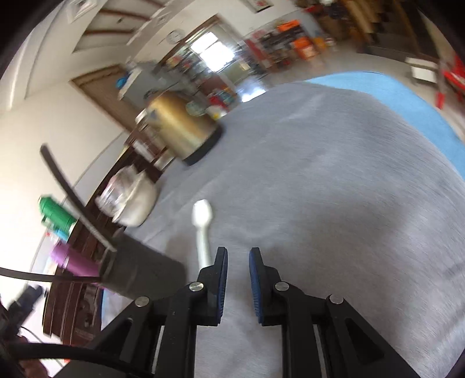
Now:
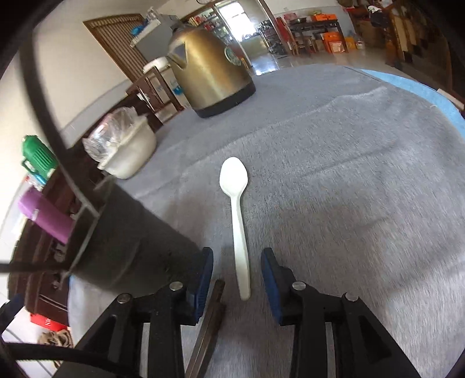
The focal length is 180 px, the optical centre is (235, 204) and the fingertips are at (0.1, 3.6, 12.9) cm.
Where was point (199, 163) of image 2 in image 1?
[185, 206]
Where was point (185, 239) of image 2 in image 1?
[180, 265]
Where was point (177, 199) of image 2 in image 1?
[171, 237]
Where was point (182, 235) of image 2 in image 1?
[178, 263]
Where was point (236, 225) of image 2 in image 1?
[203, 253]
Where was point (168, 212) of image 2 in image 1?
[167, 247]
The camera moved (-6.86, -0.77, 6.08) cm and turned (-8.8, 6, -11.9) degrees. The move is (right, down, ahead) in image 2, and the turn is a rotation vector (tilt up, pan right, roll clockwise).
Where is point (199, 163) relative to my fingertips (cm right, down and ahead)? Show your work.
Same point in image 1: (185, 206)
Lens distortion: small
Corrected for the turn = (185, 206) rotated by (8.8, -6, 11.9) degrees = (167, 165)
Disparity in x = 167 − 199 = -32 px
Pixels from centre = 167 − 235 = -68 px
Depth = (focal length × move right − pixels from centre × move ahead) ÷ disparity = (180 × (-6.86) − (-68) × 6.08) ÷ (-32) = (-1234.8 − (-413.44)) ÷ (-32) = -821.36 ÷ (-32) = 25.7 cm
Right of the camera ≈ -5.3 cm
Down from the camera ≈ -6.1 cm
Offset = (right, down, depth) − fingertips = (-5.3, -6.1, 25.7) − (0.1, 3.6, 12.9) = (-5.4, -9.7, 12.8) cm
If I closed now, would that point be between the fingertips? no
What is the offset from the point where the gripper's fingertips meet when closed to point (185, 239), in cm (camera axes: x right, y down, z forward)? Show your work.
Same point in image 1: (180, 265)
Lens distortion: too large to triangulate
Estimated depth ≈ 14.1 cm
Right of the camera ≈ -4.1 cm
Down from the camera ≈ 2.8 cm
Offset = (right, down, depth) − fingertips = (-4.1, 2.8, 14.1) − (0.1, 3.6, 12.9) = (-4.2, -0.8, 1.2) cm
If I closed now, would that point be between the fingertips? maybe
